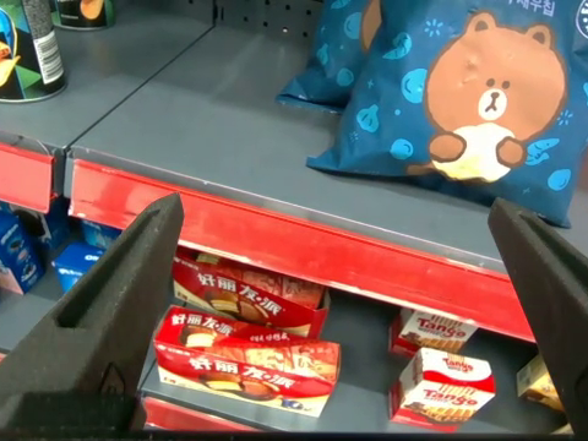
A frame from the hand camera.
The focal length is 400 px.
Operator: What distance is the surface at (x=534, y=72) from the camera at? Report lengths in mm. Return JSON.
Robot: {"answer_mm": 227}
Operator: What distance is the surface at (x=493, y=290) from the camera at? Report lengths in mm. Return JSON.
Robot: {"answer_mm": 257}
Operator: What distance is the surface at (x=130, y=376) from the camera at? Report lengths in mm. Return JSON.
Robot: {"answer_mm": 86}
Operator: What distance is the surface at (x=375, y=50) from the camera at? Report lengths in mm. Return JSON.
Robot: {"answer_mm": 253}
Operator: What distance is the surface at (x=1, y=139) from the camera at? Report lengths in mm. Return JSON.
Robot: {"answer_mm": 279}
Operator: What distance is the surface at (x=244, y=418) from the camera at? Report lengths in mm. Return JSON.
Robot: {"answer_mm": 528}
